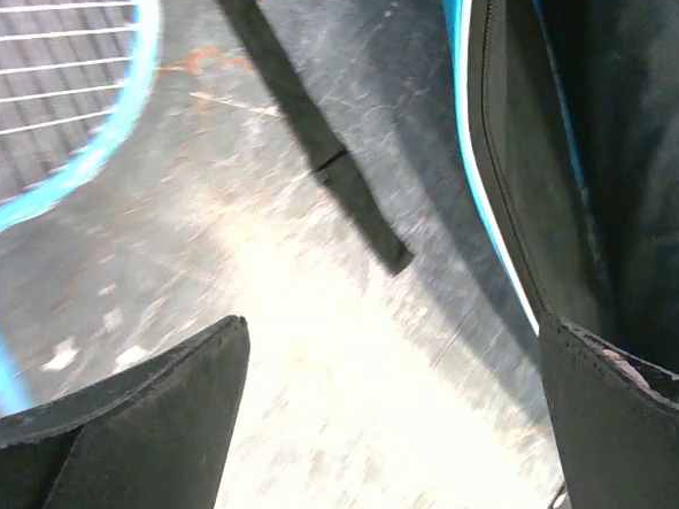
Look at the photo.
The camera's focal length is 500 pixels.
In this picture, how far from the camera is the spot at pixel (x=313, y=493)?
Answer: 27.2 cm.
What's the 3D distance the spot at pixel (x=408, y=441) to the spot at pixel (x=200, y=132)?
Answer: 21.2 cm.
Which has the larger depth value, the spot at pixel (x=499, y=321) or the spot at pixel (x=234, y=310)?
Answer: The spot at pixel (x=499, y=321).
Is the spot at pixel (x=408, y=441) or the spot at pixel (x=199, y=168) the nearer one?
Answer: The spot at pixel (x=199, y=168).
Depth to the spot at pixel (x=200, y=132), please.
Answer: 22.6 cm.
